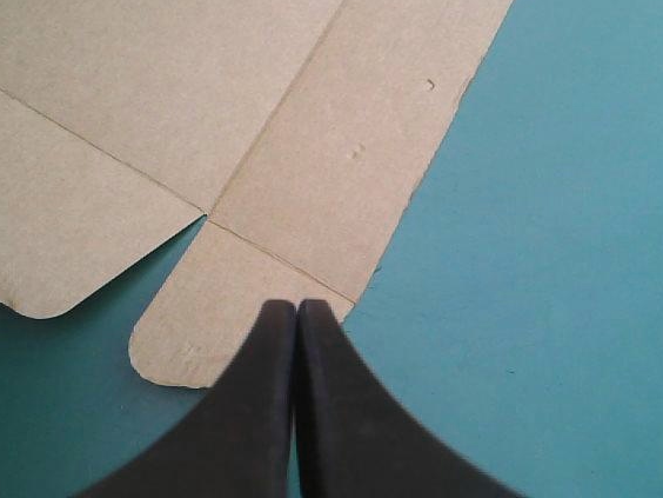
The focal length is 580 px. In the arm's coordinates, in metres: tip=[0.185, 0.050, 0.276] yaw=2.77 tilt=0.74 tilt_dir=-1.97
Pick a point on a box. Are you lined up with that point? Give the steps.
Box: at (209, 110)
Where the gripper would land, going straight down: (277, 385)
Gap right in the picture ≈ -0.044 m
Gap up in the picture ≈ 0.155 m
Picture right, in the arm's axes = (cos(yaw), sin(yaw)) = (cos(2.77), sin(2.77)) = (-0.932, 0.363)
Picture up, in the arm's axes = (-sin(yaw), cos(yaw)) = (-0.363, -0.932)
Move = gap right × picture right + gap up × picture up = -0.044 × (-0.932, 0.363) + 0.155 × (-0.363, -0.932) = (-0.015, -0.160) m
Target = tip + move = (0.185, 0.050) + (-0.015, -0.160) = (0.170, -0.110) m
Length of the move = √((-0.015)² + (-0.160)²) = 0.161 m
Lined up (within 0.02 m)? 0.161 ≥ 0.02, so no
